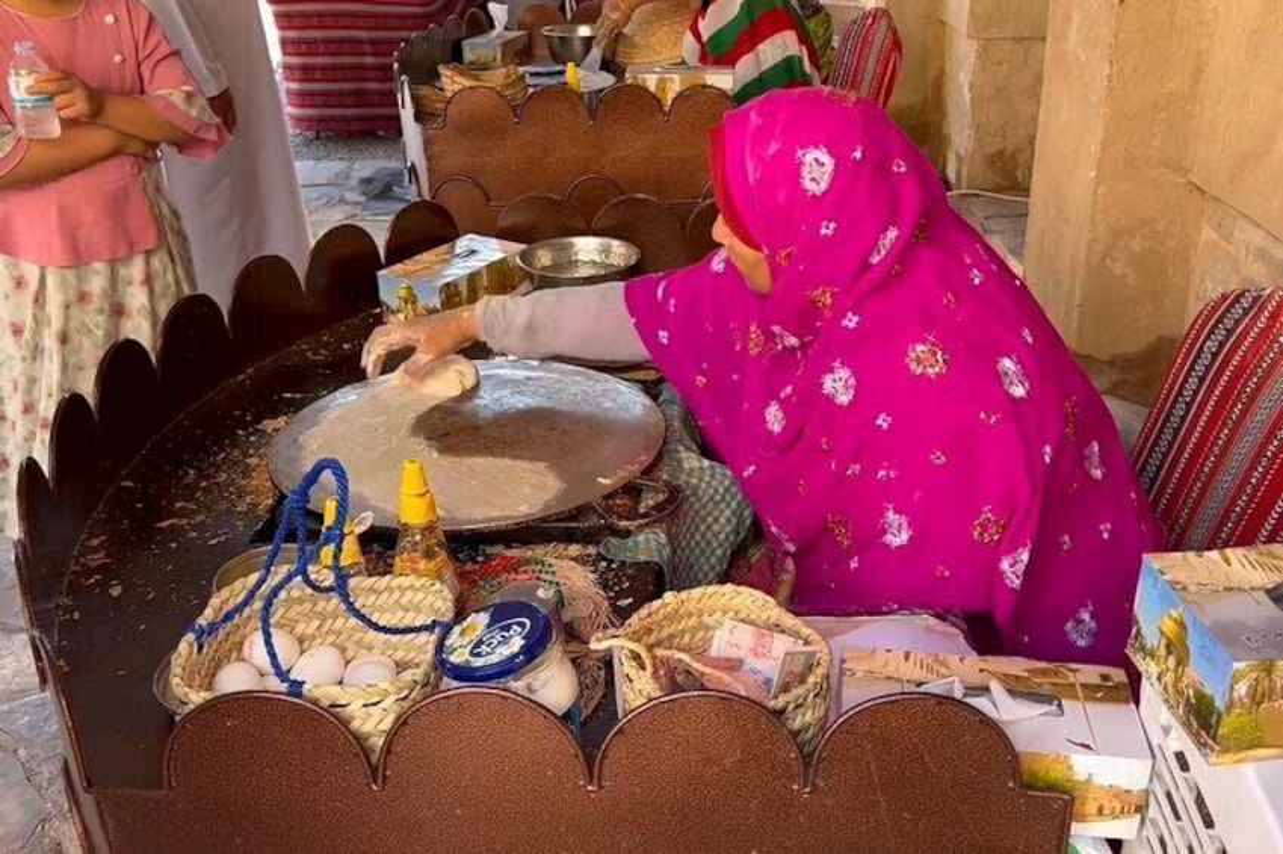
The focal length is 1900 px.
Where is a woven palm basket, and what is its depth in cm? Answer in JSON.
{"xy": [339, 634], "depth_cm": 192.6}
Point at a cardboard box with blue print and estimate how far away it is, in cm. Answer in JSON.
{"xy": [1035, 723], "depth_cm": 176.3}
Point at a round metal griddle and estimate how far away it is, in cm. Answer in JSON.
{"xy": [479, 445], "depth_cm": 229.1}
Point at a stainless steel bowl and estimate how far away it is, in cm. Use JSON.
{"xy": [578, 260], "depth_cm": 301.4}
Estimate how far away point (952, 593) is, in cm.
220.3
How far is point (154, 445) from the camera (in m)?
2.463
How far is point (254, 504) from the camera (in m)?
2.297
